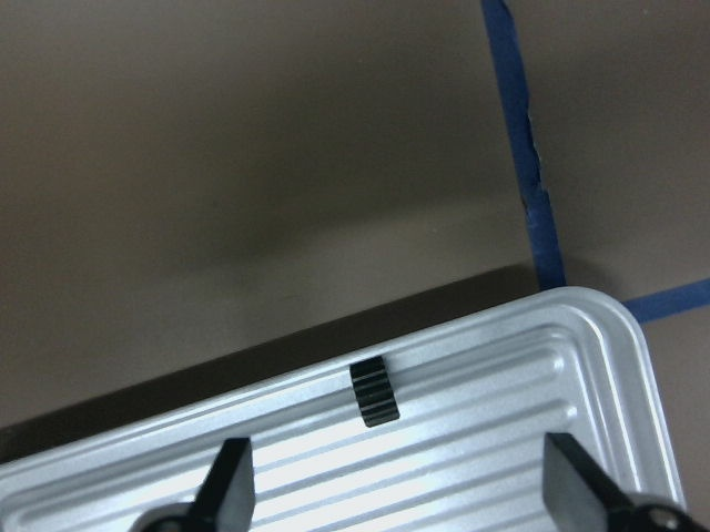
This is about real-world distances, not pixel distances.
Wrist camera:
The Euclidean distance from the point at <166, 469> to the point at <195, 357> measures 1.6 in.
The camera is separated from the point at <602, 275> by 7.4 in.
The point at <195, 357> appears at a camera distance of 7.3 in.
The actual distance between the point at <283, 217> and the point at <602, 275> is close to 4.6 in.
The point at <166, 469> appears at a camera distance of 7.3 in.
